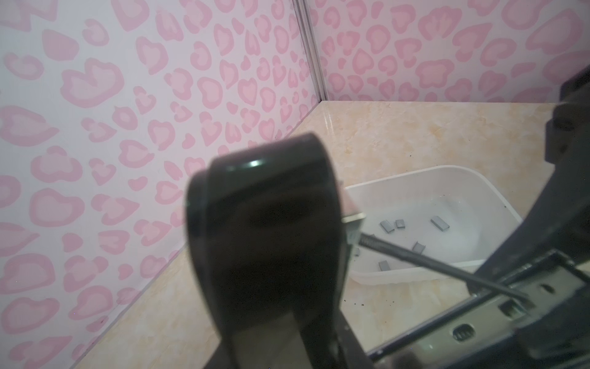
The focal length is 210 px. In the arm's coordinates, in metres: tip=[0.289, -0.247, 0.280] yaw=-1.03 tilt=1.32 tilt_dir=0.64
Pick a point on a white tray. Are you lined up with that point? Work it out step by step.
White tray: pixel (451, 192)
Going straight down, the gripper lands: below the picture
Gap right in the picture ≈ 0.223 m
Gap up in the picture ≈ 0.223 m
Picture right, in the arm's axes = (cos(yaw), sin(yaw)) = (cos(-1.03), sin(-1.03)) = (0.515, -0.857)
Picture up, in the arm's axes = (-sin(yaw), cos(yaw)) = (0.857, 0.515)
Move = gap right × picture right + gap up × picture up = 0.223 × (0.515, -0.857) + 0.223 × (0.857, 0.515) = (0.306, -0.076) m
New position = tip + move = (0.289, -0.247) + (0.306, -0.076) = (0.595, -0.323) m
Length of the move = √(0.306² + (-0.076)²) = 0.315 m
Lined up (within 0.02 m)? 0.315 ≥ 0.02, so no
